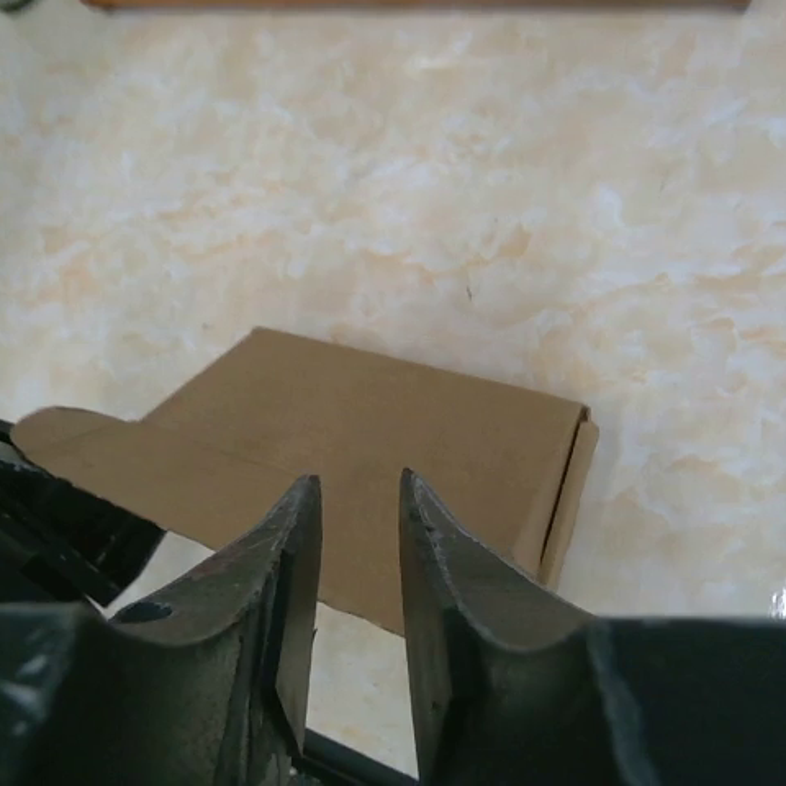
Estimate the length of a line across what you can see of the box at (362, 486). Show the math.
True size: about 23.6 cm
Edges: (43, 410), (569, 536)
Size in the image = sqrt((569 - 43)^2 + (536 - 410)^2) = 541 px
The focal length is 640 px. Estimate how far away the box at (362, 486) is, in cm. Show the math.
Distance from the camera = focal length * true size / size in the image = 640 * 23.6 / 541 = 27.9 cm
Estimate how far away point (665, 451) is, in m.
0.301
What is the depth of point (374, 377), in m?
0.308
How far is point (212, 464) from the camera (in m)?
0.247
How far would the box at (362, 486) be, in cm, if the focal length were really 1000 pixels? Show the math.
Distance from the camera = focal length * true size / size in the image = 1000 * 23.6 / 541 = 43.6 cm
